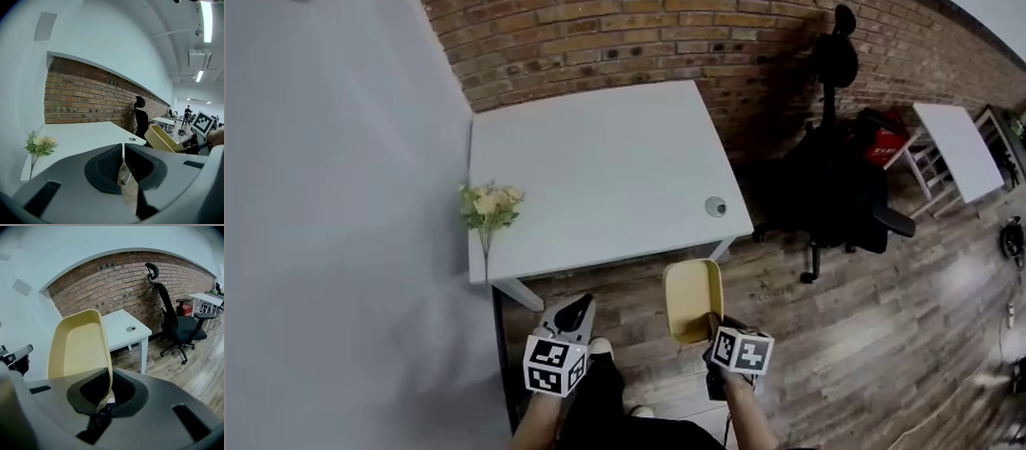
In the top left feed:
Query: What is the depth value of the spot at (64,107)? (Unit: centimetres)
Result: 64 centimetres
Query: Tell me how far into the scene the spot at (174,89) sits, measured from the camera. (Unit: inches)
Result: 124 inches
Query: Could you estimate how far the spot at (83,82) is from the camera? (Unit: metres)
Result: 0.70 metres
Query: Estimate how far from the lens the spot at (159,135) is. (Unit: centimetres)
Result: 24 centimetres
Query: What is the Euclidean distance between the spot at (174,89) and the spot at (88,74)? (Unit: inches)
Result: 205 inches
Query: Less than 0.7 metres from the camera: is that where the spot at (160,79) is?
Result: no
